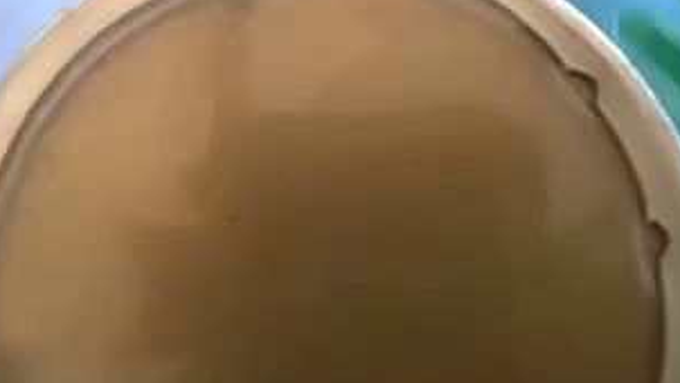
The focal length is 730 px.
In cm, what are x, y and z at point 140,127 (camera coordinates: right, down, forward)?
(-1.8, -0.6, 6.5)

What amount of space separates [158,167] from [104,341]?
1.6cm

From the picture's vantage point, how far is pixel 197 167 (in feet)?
0.215

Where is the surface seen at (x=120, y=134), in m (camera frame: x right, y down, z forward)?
(-0.020, -0.005, 0.064)

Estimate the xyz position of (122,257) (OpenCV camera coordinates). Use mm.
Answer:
(-19, 6, 63)

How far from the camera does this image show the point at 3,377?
0.189ft

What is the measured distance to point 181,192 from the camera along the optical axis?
0.065 meters

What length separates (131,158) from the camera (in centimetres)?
6.4

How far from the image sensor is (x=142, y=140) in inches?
2.55

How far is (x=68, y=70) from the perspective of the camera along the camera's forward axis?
0.063 m

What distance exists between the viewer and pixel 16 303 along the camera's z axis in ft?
0.194

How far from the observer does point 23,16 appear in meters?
1.377

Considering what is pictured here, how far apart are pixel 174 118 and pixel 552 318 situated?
36 mm

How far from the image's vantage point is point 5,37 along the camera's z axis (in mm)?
1347
